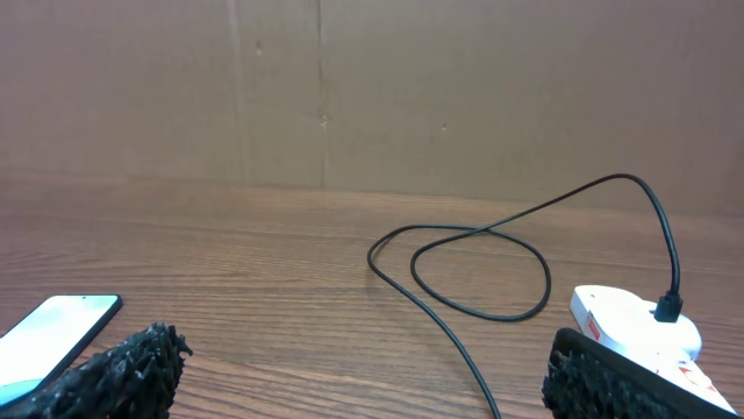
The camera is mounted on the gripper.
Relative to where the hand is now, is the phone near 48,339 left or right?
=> Left, as far as I can tell.
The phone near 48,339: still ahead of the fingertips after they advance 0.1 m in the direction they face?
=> Yes.
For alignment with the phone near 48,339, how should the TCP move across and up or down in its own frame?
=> The gripper should go 0.282 m to the left and 0.169 m down.
